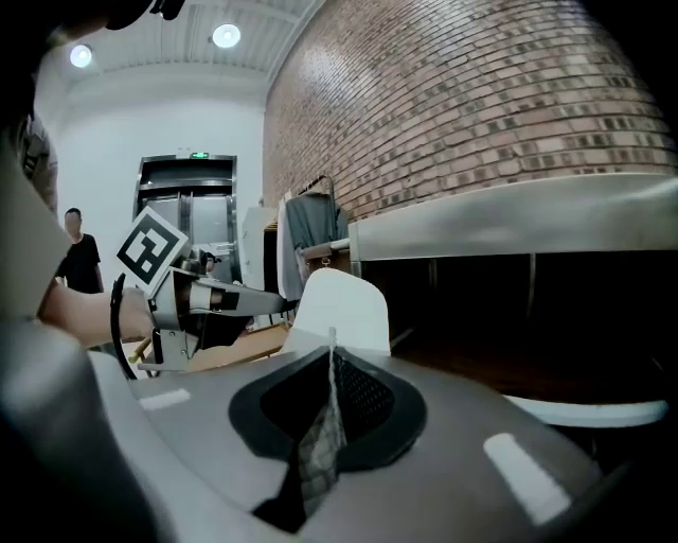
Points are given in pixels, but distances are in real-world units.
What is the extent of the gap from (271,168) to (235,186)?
898mm

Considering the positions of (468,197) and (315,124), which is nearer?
(468,197)

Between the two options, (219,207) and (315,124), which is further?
(219,207)

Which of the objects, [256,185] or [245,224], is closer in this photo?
[245,224]

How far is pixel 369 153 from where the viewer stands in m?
0.858

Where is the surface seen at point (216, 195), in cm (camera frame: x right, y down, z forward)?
(-233.3, -138.6, 254.9)

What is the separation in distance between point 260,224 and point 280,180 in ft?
2.251

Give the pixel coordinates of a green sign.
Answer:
[201, 156]

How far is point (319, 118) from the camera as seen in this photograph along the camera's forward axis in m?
1.188

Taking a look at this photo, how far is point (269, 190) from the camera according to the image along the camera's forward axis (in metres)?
2.504

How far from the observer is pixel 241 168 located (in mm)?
2639

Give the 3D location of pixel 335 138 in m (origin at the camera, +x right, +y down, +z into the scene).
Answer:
(-0.015, -1.012, 1.072)

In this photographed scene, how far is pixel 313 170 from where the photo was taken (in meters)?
1.366

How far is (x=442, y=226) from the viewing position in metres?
0.193

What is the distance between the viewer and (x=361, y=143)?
888mm

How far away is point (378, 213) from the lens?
872mm

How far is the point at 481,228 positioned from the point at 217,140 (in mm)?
4139

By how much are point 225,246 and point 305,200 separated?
2.701 meters
